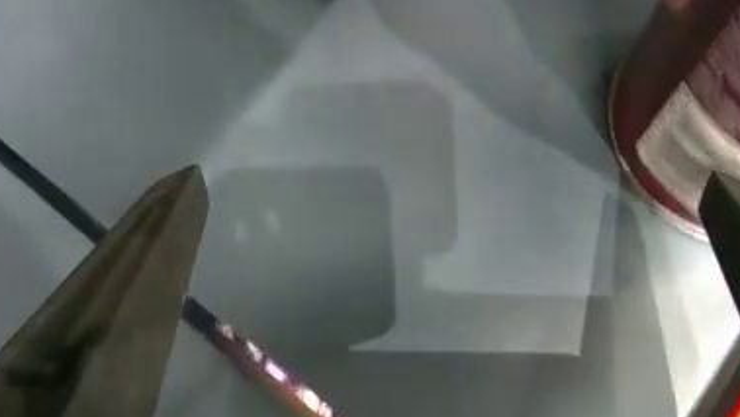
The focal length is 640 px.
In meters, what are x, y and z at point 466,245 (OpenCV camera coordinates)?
(0.025, 0.010, 0.165)

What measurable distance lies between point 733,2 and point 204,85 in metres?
0.139

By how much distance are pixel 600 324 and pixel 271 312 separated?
82mm

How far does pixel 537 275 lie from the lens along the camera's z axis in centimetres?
16.0

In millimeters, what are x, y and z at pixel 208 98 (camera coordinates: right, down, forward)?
(-46, -31, 188)

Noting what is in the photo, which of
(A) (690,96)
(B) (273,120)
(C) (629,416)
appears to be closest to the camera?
(A) (690,96)

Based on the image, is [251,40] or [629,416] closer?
[629,416]

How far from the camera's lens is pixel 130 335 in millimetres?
93

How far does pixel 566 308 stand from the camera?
0.512ft

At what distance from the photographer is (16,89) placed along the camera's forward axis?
19.7 cm

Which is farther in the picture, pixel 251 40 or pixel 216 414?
pixel 251 40

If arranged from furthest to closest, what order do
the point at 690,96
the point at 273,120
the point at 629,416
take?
the point at 273,120, the point at 629,416, the point at 690,96

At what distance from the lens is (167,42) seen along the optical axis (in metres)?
0.196

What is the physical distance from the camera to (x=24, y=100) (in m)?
0.196

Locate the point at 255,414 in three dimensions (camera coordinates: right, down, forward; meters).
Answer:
(-0.028, 0.051, 0.159)

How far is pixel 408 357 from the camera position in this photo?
158 mm

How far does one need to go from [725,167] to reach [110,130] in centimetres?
15.8

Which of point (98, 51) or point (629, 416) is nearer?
point (629, 416)

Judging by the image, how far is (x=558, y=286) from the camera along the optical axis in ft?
0.518

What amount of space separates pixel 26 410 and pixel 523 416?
0.359 feet

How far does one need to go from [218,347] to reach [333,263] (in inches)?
1.41

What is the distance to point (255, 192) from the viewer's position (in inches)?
6.98

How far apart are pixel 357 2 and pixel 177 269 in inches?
4.37
